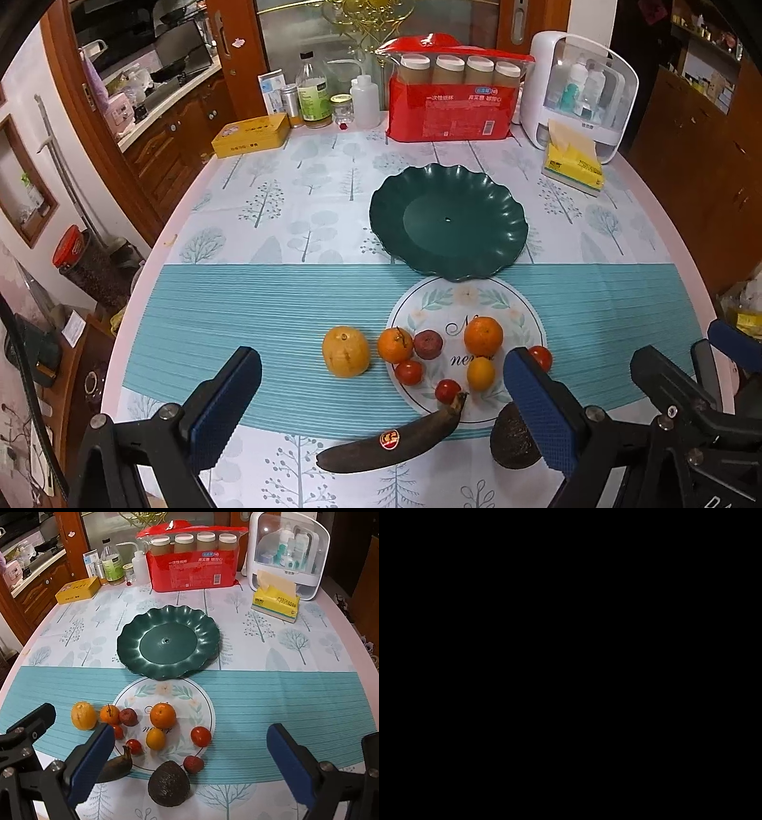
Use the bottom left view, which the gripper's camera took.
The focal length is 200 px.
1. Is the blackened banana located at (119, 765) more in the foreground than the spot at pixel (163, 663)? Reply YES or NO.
YES.
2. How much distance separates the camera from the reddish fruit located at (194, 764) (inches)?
The depth is 10.5 inches.
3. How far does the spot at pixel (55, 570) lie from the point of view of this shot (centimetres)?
It's roughly 134.4 centimetres from the lens.
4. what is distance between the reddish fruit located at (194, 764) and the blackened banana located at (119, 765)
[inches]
I'd say 4.5 inches.
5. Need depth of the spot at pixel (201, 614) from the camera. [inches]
19.4 inches.
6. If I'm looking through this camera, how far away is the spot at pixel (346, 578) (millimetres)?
That's 1918 millimetres.
